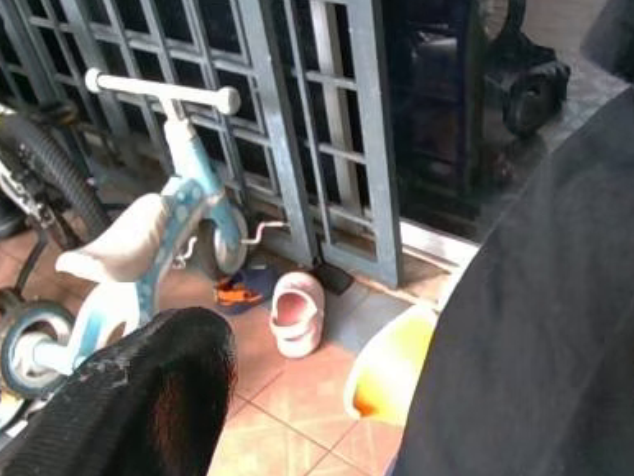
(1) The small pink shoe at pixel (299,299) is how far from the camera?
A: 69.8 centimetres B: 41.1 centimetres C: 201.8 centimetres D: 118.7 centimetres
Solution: D
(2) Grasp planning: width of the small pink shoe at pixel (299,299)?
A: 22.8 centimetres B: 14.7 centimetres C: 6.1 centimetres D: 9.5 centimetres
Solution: D
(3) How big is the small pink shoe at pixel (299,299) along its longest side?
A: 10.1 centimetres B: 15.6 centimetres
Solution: B
